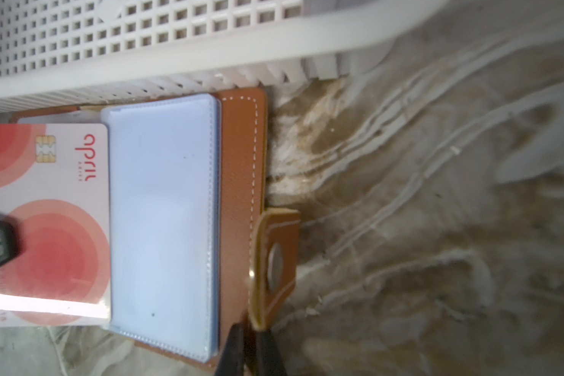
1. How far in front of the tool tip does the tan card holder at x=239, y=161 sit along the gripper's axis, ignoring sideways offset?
The tan card holder at x=239, y=161 is 28 millimeters ahead.
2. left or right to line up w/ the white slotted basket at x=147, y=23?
Looks like left.
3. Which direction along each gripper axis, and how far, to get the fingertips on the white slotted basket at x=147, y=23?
You'd move 46 millimeters left, 99 millimeters up and 80 millimeters forward.
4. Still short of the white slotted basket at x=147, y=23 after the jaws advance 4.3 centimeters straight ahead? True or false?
True
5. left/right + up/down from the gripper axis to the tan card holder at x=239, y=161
In the tool frame, pointing the fingers straight at the tan card holder at x=239, y=161 calls for a shift of 3 millimeters left and 54 millimeters up.
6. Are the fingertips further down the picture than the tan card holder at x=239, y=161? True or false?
True.
